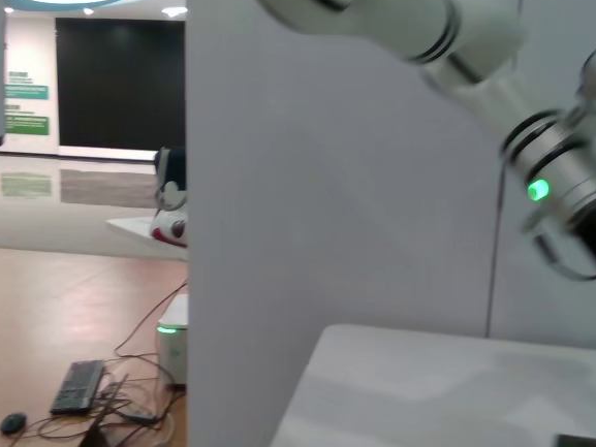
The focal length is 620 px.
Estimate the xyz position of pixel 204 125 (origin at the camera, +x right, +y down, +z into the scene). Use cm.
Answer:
(-11.3, -11.8, 75.7)

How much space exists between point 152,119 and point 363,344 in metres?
4.92

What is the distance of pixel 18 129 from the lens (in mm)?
5640

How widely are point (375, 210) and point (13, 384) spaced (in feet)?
6.21

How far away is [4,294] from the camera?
3039 mm

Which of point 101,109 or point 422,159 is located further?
point 101,109

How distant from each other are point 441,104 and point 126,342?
2169 millimetres

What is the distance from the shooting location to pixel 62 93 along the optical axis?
5.46 m

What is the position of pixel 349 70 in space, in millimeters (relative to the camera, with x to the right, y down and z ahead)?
(59, -174, 708)

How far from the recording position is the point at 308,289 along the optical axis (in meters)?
0.78

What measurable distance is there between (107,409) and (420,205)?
65.61 inches

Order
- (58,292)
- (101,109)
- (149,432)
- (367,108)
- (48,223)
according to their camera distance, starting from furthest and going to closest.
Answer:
(101,109), (48,223), (58,292), (149,432), (367,108)

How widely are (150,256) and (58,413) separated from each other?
1.88 m

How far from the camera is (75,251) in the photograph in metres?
3.75

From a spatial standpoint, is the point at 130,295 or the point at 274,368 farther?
the point at 130,295

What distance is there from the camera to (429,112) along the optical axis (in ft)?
2.30

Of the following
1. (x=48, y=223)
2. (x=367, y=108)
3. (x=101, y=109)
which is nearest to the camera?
(x=367, y=108)

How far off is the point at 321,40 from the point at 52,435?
1651mm

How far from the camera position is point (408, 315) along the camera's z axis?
2.486ft

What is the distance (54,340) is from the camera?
257.1cm

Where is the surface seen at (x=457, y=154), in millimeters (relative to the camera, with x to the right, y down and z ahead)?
(181, -79, 706)

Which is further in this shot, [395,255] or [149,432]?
[149,432]

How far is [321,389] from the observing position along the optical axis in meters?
0.58
